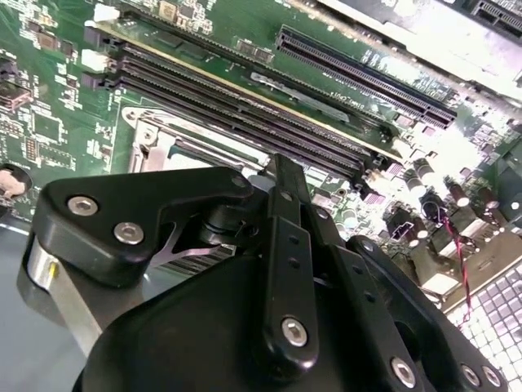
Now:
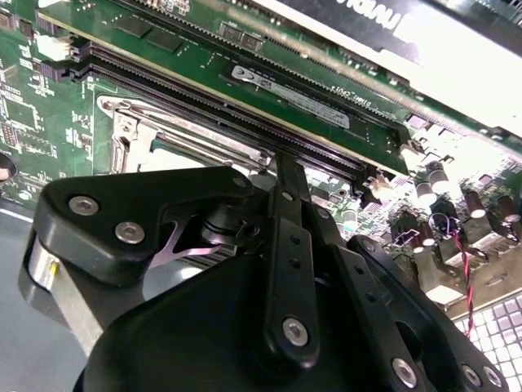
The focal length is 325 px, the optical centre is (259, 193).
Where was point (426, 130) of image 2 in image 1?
[412, 128]
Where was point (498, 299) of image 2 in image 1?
[490, 280]
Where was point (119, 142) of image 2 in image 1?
[139, 150]
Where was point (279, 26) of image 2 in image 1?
[313, 6]
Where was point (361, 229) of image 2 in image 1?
[360, 228]
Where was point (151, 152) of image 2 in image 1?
[168, 158]
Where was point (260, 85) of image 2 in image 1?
[274, 86]
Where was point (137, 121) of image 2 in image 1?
[158, 128]
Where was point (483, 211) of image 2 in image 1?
[467, 200]
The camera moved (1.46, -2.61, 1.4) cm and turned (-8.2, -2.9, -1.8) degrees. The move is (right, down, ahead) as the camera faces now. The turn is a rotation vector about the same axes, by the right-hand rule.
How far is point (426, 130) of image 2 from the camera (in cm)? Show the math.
In image 1: (412, 128)
Lens distortion: small
Corrected for the turn = (412, 128) rotated by (8.2, 2.9, 1.8) degrees = (442, 81)
Disparity in y = 81 - 130 = -49 px
Pixels from centre = 81 - 193 = -112 px
Depth = (focal length * move down - pixels from centre * move ahead) / disparity = (325 * (-2.61) - (-112) * 1.4) / (-49) = (-848.25 - (-156.8)) / (-49) = -691.45 / (-49) = 14.1 cm
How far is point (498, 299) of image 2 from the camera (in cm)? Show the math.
In image 1: (490, 280)
Lens distortion: small
Corrected for the turn = (490, 280) rotated by (8.2, 2.9, 1.8) degrees = (506, 241)
Disparity in y = 241 - 299 = -58 px
Pixels from centre = 241 - 193 = 48 px
Depth = (focal length * move down - pixels from centre * move ahead) / disparity = (325 * (-2.61) - 48 * 1.4) / (-58) = (-848.25 - 67.2) / (-58) = -915.45 / (-58) = 15.8 cm
